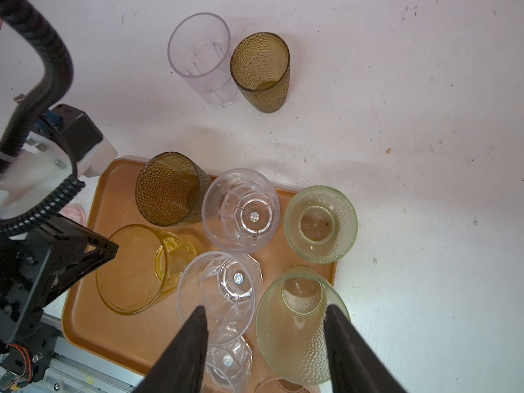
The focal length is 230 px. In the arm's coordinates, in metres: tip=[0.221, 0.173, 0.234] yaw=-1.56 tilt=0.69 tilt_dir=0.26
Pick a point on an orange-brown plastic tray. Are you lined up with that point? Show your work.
Orange-brown plastic tray: at (131, 340)
Going straight down, the gripper lands at: (292, 261)
Gap right in the image ≈ -0.236 m
Gap up in the image ≈ -0.107 m
Image right, in the arm's axes = (cos(yaw), sin(yaw)) = (cos(-1.56), sin(-1.56)) = (0.011, -1.000)
Image up, in the arm's axes = (-sin(yaw), cos(yaw)) = (1.000, 0.011)
Move = gap right × image right + gap up × image up = -0.236 × (0.011, -1.000) + (-0.107) × (1.000, 0.011) = (-0.110, 0.235) m
Goal = tip + move = (0.221, 0.173) + (-0.110, 0.235) = (0.111, 0.408) m
Distance to move = √((-0.110)² + 0.235²) = 0.259 m
Lined up (within 0.02 m)? 0.259 ≥ 0.02, so no
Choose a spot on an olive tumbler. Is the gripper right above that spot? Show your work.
Olive tumbler: at (260, 56)
Going straight down, the gripper lands at: (292, 261)
Gap right in the image ≈ -0.030 m
Gap up in the image ≈ 0.251 m
Image right, in the arm's axes = (cos(yaw), sin(yaw)) = (cos(-1.56), sin(-1.56)) = (0.011, -1.000)
Image up, in the arm's axes = (-sin(yaw), cos(yaw)) = (1.000, 0.011)
Move = gap right × image right + gap up × image up = -0.030 × (0.011, -1.000) + 0.251 × (1.000, 0.011) = (0.251, 0.033) m
Goal = tip + move = (0.221, 0.173) + (0.251, 0.033) = (0.472, 0.206) m
Distance to move = √(0.251² + 0.033²) = 0.253 m
Lined up (within 0.02 m)? 0.253 ≥ 0.02, so no
